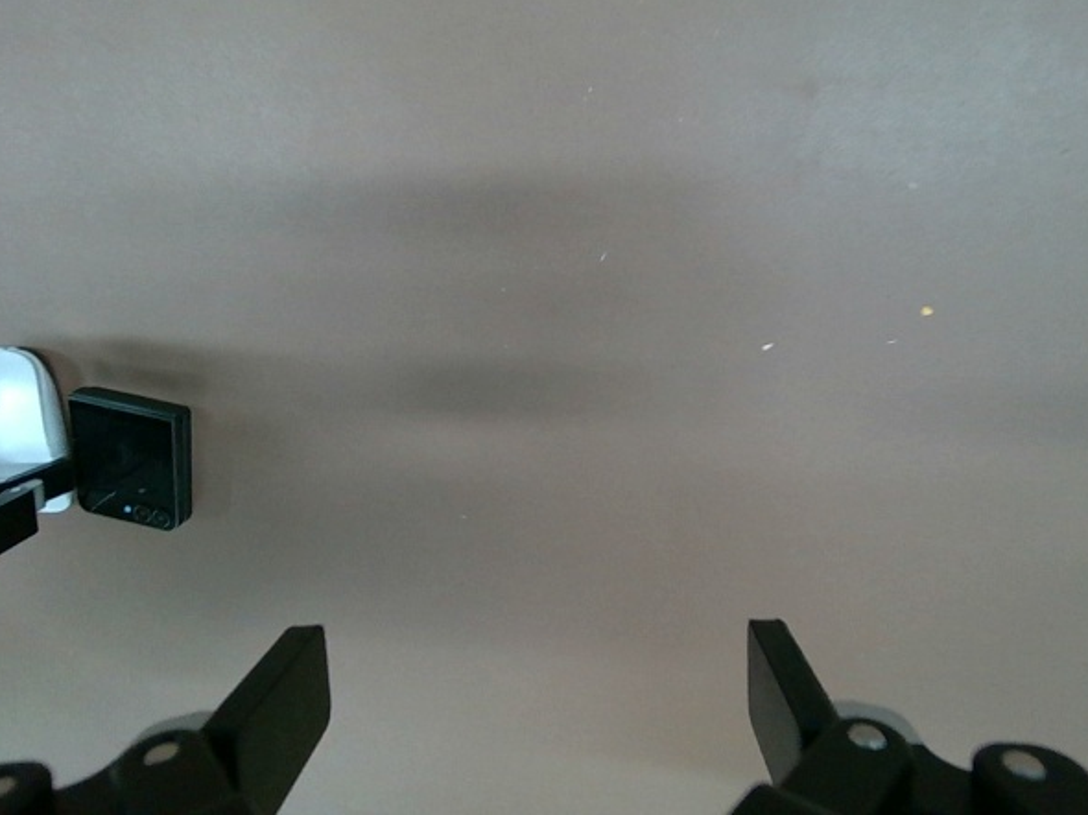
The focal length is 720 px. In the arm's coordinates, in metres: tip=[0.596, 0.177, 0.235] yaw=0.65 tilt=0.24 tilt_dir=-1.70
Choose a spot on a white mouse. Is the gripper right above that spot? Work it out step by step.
White mouse: at (30, 436)
Spot straight below the gripper: (636, 359)
Offset right in the image: about -0.376 m
Offset up in the image: about -0.053 m
Image right, in the arm's axes = (cos(yaw), sin(yaw)) = (cos(0.65), sin(0.65)) = (0.796, 0.605)
Image up, in the arm's axes = (-sin(yaw), cos(yaw)) = (-0.605, 0.796)
Move = offset right * image right + offset up * image up = -0.376 * (0.796, 0.605) + (-0.053) * (-0.605, 0.796) = (-0.267, -0.270) m
New position = tip + move = (0.596, 0.177) + (-0.267, -0.270) = (0.329, -0.093) m
Length of the move = sqrt((-0.267)^2 + (-0.270)^2) = 0.380 m
Lined up (within 0.02 m)? 0.380 >= 0.02, so no
